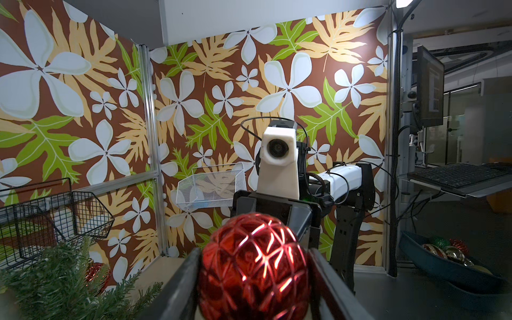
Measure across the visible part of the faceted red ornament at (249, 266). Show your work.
True size ≈ 4.5 cm
Edge pixels: (201, 266), (306, 266)
Apparent size = 306 - 201 = 105 px
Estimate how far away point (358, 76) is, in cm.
66.7
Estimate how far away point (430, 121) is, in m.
0.548
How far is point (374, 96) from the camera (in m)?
0.664
